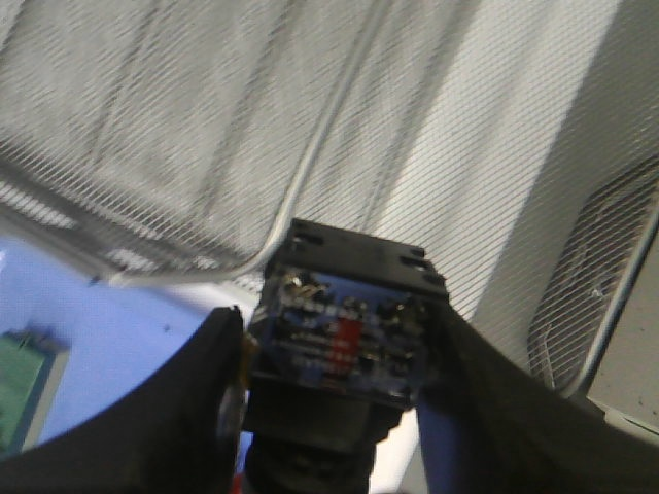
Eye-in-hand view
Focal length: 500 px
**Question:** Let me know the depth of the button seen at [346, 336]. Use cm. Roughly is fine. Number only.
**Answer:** 11

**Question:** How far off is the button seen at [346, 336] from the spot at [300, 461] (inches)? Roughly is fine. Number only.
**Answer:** 1

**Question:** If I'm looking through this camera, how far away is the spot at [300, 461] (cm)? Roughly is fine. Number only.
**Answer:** 11

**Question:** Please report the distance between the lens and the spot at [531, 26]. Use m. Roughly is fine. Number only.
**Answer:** 0.35

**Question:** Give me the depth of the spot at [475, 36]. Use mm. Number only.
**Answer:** 358

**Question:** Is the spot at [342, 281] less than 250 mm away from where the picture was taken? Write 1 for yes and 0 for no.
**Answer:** 1

